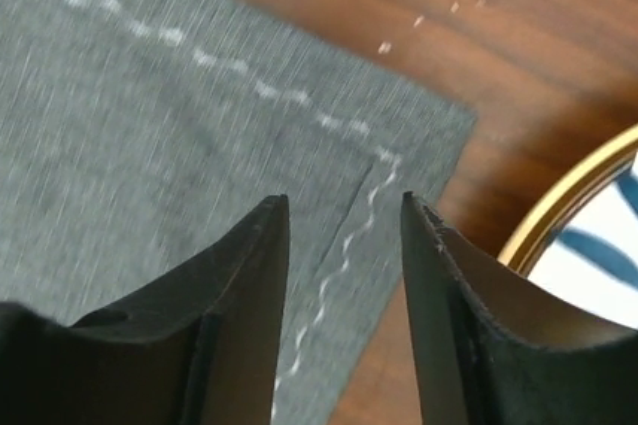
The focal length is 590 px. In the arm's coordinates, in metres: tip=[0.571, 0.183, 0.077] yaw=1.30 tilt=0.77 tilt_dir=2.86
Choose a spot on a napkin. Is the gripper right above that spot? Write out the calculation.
Napkin: at (84, 115)
Where the gripper would land: (342, 171)
Gap right in the picture ~ -0.090 m
Gap up in the picture ~ 0.020 m
Picture right, in the arm's axes = (cos(yaw), sin(yaw)) = (cos(1.30), sin(1.30)) = (0.267, 0.964)
Picture up, in the arm's axes = (-sin(yaw), cos(yaw)) = (-0.964, 0.267)
Move = gap right * picture right + gap up * picture up = -0.090 * (0.267, 0.964) + 0.020 * (-0.964, 0.267) = (-0.043, -0.081) m
New position = tip + move = (0.571, 0.183) + (-0.043, -0.081) = (0.528, 0.102) m
Distance to move = sqrt((-0.043)**2 + (-0.081)**2) = 0.092 m
Lined up (within 0.02 m)? 0.092 >= 0.02, so no
